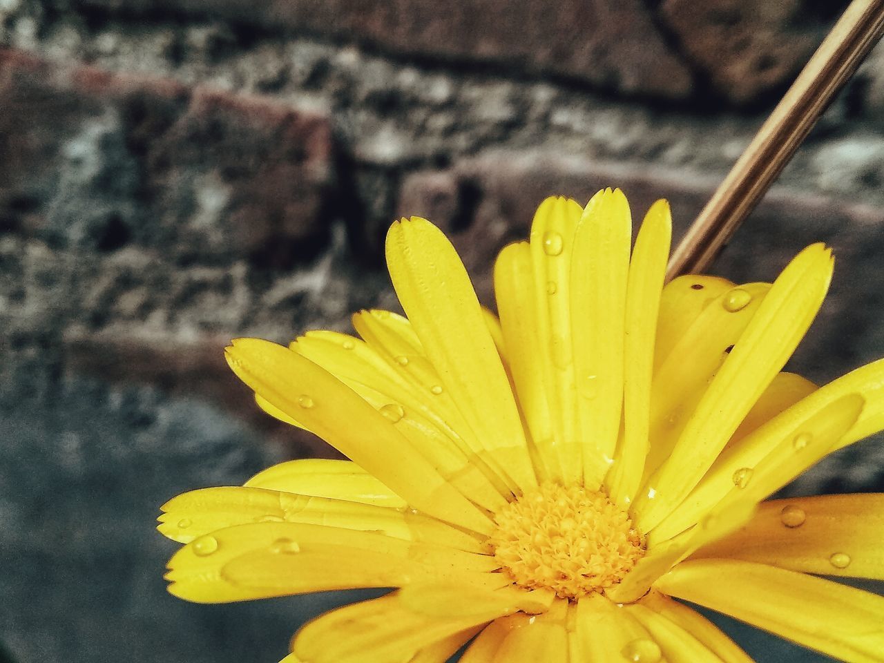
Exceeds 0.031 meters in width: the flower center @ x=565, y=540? nope
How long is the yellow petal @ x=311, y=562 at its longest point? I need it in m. It's about 0.023 meters long.
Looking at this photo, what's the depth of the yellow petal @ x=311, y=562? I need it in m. 0.064 meters.
